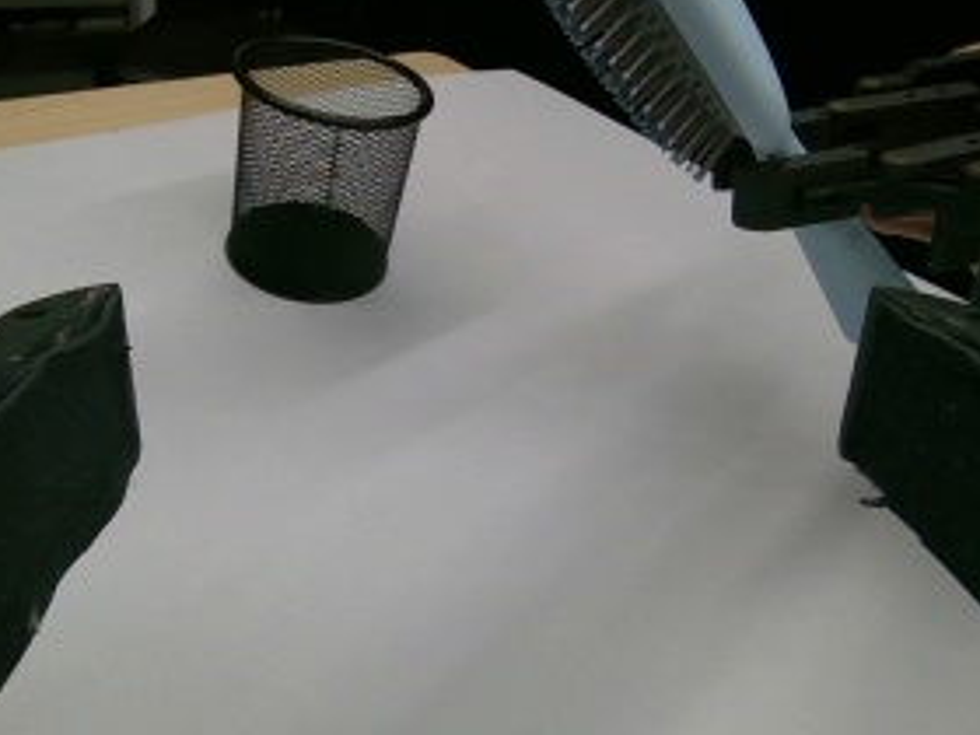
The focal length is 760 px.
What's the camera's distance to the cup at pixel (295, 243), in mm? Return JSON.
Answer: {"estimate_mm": 347}
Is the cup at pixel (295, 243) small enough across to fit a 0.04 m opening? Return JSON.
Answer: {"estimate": false}
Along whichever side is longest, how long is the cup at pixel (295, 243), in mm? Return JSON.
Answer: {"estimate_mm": 124}
